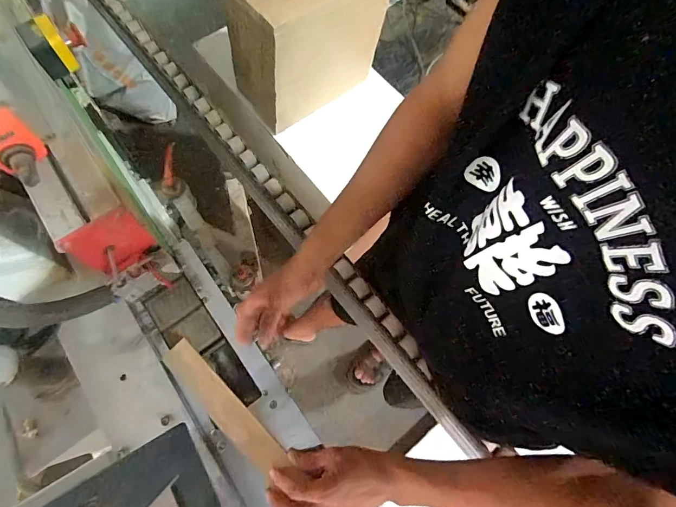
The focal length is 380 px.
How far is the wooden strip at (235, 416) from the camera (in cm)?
57.4
